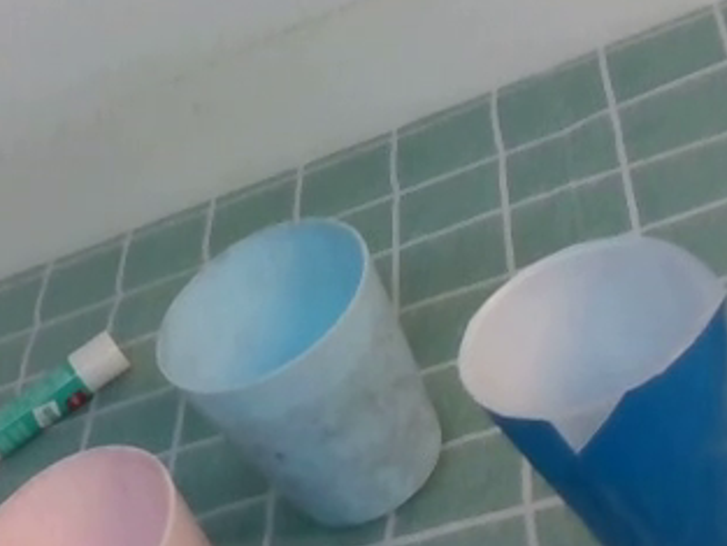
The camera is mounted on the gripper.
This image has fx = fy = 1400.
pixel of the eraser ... eraser not visible
pixel of the dark blue cup ... (635, 424)
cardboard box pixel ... can't see any cardboard box
